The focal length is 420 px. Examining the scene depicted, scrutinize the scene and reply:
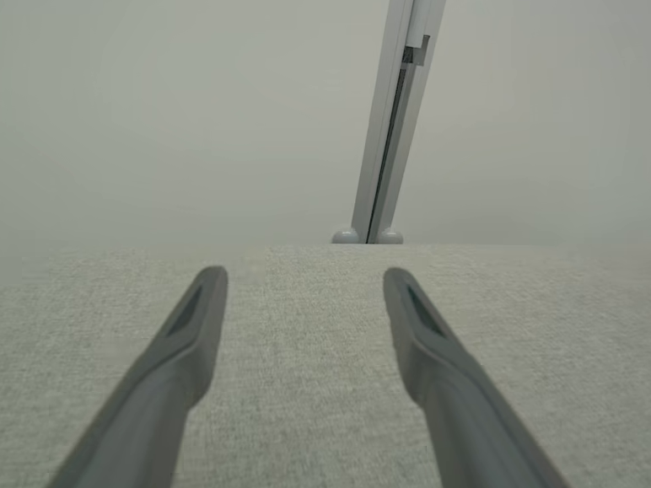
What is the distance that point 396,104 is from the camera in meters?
0.572

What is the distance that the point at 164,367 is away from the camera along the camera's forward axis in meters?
0.070

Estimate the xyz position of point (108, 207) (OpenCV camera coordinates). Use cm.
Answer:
(-27.9, -4.7, 52.5)

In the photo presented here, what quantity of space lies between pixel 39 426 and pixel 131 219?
0.443 metres

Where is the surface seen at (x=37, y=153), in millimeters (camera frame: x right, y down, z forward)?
(-339, -107, 475)

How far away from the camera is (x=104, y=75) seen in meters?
0.455

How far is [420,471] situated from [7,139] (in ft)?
1.805

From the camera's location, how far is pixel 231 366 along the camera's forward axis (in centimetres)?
17.1

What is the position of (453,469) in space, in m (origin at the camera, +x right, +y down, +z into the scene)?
(0.021, 0.037, 0.067)

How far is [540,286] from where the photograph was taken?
0.265m

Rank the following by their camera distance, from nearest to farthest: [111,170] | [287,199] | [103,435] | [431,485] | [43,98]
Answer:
[103,435] < [431,485] < [43,98] < [111,170] < [287,199]

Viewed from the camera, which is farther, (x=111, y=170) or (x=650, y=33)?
(x=650, y=33)

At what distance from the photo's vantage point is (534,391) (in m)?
0.172

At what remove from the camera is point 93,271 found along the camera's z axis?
9.23 inches

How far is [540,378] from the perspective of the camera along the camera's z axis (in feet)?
0.593

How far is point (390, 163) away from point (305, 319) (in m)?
0.436

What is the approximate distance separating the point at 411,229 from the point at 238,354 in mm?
510

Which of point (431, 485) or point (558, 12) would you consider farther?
point (558, 12)

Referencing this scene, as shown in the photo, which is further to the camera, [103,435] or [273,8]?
[273,8]

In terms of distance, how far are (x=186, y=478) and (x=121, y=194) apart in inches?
18.55

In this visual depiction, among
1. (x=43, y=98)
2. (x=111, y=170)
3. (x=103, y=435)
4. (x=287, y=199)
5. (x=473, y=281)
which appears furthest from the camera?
(x=287, y=199)

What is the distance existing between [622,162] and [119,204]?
772 millimetres

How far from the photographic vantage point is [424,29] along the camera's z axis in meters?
0.514
